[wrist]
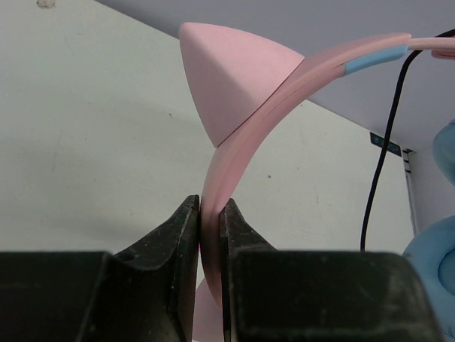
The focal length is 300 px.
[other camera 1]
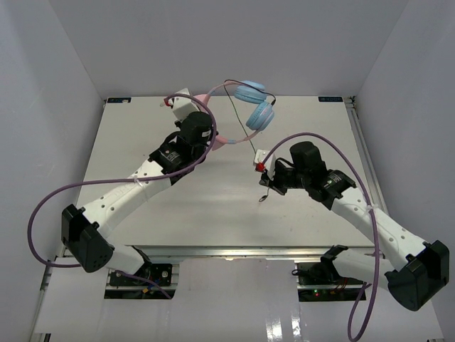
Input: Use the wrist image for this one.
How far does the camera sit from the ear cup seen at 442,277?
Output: 15.6 centimetres.
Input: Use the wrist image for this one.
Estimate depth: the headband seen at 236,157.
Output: 11.5 centimetres.
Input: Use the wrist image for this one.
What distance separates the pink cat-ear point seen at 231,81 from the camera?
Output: 10.7 centimetres.
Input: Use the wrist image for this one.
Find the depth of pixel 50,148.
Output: 39.6 centimetres.
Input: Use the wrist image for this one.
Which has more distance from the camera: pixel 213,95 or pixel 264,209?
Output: Pixel 264,209.
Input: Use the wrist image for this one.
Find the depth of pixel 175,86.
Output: 52.0 centimetres.
